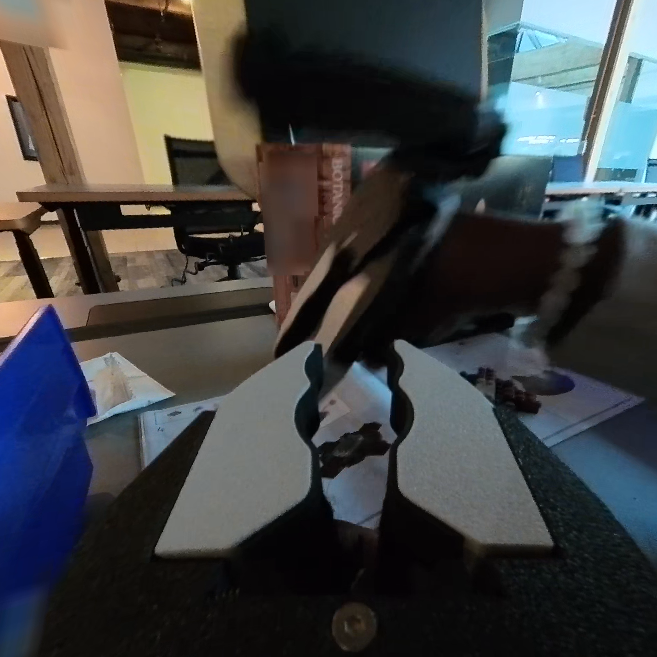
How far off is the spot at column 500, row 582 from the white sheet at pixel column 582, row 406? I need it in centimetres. 30.4 cm.
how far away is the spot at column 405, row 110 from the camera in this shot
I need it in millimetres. 161 mm.
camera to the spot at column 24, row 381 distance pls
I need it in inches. 5.8 in.
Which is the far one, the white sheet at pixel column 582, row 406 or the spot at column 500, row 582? The white sheet at pixel column 582, row 406.
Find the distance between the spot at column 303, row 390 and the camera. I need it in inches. 4.0 in.
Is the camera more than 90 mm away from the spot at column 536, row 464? Nope.
